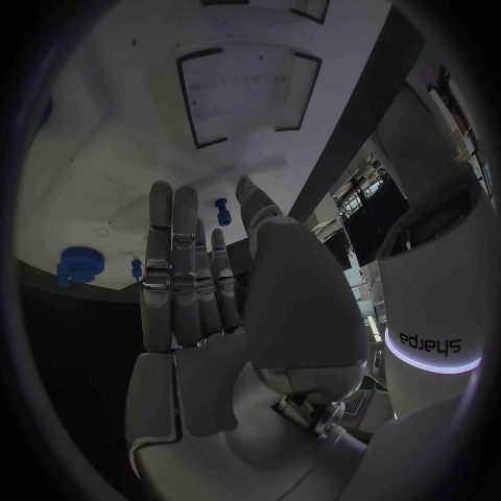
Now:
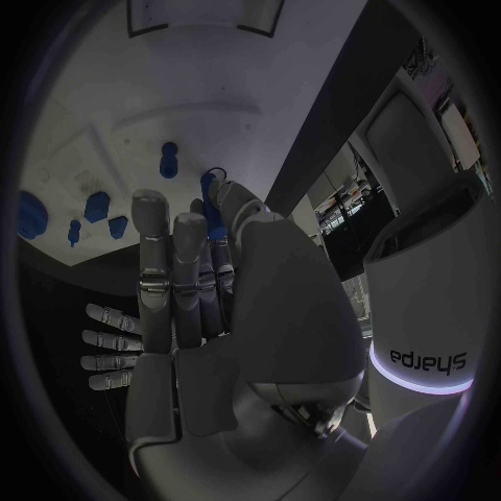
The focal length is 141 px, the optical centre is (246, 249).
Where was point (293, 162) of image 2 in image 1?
[312, 183]
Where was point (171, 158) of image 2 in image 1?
[225, 211]
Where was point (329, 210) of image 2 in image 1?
[346, 194]
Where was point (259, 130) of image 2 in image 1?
[285, 174]
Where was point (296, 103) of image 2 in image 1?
[314, 148]
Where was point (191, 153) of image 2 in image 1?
[236, 201]
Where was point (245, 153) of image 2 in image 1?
[275, 190]
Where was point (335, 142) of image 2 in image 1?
[346, 159]
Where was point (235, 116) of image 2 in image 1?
[269, 172]
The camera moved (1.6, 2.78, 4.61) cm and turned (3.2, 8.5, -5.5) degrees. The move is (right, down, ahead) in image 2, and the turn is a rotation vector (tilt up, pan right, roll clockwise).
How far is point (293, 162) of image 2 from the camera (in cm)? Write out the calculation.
Match in image 1: (312, 183)
Lens distortion: too large to triangulate
Depth ≈ 15.7 cm
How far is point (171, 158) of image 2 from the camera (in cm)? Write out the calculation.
Match in image 1: (225, 211)
Lens distortion: too large to triangulate
Depth ≈ 8.2 cm
